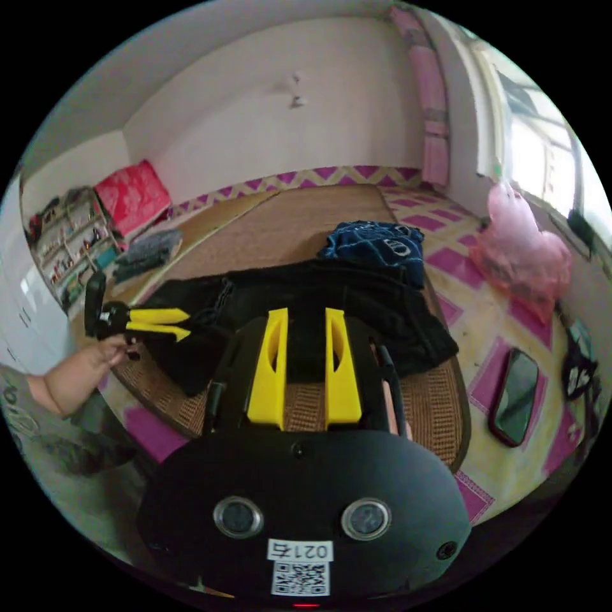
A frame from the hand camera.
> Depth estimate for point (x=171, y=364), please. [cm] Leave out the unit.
34.9
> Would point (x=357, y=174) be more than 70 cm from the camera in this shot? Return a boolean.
True
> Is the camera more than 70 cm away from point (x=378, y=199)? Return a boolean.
True
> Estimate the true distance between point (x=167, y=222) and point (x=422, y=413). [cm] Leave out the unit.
355.7
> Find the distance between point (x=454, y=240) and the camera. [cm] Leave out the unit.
61.4
